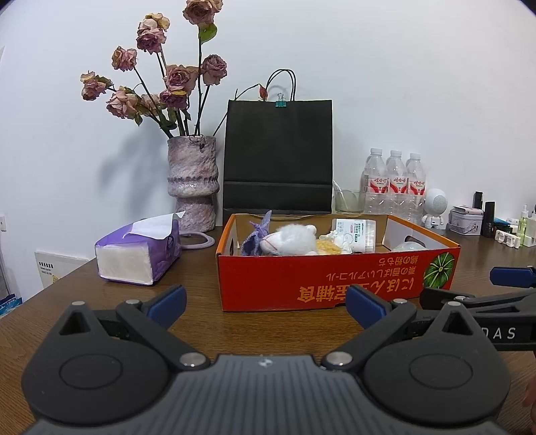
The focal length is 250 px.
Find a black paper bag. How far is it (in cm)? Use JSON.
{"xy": [277, 157], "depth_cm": 55.8}
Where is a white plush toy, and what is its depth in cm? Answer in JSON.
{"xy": [291, 239], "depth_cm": 26.4}
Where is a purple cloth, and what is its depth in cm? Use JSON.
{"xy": [256, 236], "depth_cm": 26.9}
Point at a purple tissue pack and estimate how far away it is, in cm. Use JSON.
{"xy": [138, 256], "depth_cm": 31.1}
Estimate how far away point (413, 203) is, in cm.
61.5
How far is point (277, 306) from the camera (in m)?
0.272
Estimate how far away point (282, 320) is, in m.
0.258
